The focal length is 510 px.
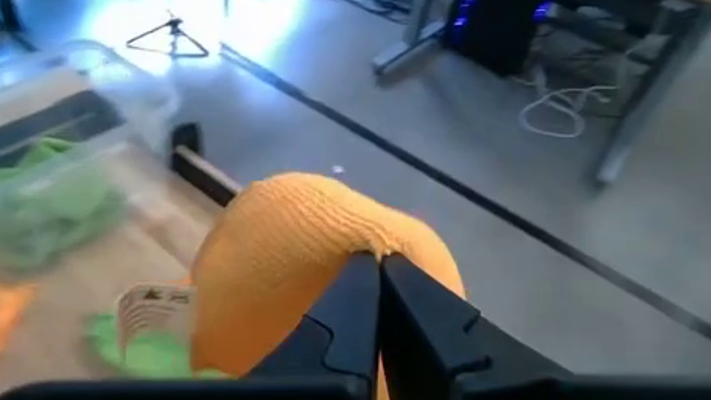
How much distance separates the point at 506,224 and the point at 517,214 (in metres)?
0.094

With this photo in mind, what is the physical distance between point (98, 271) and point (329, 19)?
280.8cm

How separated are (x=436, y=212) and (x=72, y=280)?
5.302 ft

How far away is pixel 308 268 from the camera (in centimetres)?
11.6

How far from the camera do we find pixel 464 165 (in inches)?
89.83

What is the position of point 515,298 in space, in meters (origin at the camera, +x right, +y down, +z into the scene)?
(0.555, 0.340, 1.785)

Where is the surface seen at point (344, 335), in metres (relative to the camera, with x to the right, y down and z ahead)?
(-0.002, 0.018, 0.069)

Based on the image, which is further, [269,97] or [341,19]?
[341,19]

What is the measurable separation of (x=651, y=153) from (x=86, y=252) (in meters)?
2.769

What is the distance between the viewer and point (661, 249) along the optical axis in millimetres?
2116

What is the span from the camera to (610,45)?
2957mm

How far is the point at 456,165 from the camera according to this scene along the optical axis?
227.2 centimetres

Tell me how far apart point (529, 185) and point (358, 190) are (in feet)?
2.597

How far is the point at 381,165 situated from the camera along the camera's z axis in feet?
7.138

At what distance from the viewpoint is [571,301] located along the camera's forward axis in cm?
183.1

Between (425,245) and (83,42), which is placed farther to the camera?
(83,42)

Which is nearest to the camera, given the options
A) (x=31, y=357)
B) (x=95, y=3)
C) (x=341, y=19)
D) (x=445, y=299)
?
(x=445, y=299)

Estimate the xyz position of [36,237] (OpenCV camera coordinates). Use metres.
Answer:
(-0.328, 0.039, 0.505)

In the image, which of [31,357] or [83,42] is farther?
[83,42]

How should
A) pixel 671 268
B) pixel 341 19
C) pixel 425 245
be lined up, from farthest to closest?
1. pixel 341 19
2. pixel 671 268
3. pixel 425 245

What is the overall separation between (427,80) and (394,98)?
0.314 m

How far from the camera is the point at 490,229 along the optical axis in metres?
2.019

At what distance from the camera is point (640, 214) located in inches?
88.96
